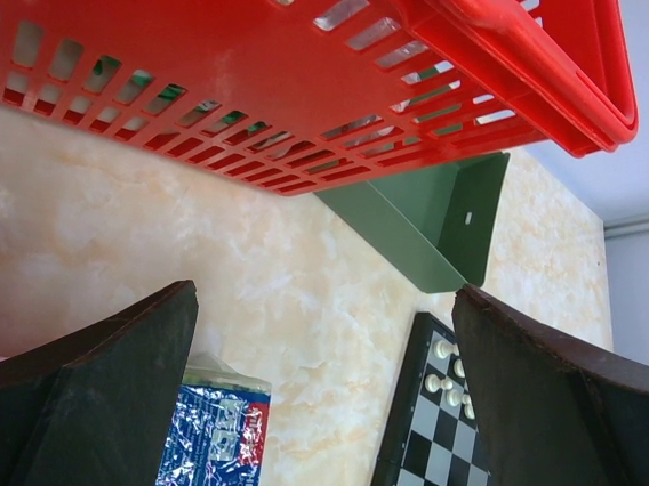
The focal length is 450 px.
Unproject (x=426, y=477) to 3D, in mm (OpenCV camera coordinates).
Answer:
(91, 208, 397)

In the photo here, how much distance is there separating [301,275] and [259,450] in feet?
0.520

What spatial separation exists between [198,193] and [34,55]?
143mm

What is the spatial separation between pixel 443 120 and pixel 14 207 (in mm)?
237

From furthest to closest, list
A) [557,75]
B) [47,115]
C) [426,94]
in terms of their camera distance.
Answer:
1. [47,115]
2. [426,94]
3. [557,75]

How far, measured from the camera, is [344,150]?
256 mm

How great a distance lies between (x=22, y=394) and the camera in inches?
2.55

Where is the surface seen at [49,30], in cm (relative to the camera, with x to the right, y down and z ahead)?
(-10.9, -8.4, 17.2)

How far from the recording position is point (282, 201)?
0.371m

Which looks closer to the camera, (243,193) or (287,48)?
(287,48)

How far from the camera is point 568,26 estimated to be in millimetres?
229

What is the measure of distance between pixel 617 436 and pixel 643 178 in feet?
2.757

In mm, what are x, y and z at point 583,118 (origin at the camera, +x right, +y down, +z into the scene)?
(103, -50, 177)

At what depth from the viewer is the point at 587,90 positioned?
164 mm

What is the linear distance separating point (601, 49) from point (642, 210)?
0.772 meters

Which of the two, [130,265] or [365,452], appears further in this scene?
[365,452]

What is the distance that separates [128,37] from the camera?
0.172 metres

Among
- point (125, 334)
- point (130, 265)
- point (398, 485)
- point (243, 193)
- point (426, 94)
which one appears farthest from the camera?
point (398, 485)

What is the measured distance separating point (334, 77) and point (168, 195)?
0.557ft

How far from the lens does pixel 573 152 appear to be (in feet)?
0.657

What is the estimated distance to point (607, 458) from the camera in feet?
0.225

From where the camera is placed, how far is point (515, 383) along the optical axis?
0.101 m

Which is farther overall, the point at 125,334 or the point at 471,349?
the point at 471,349
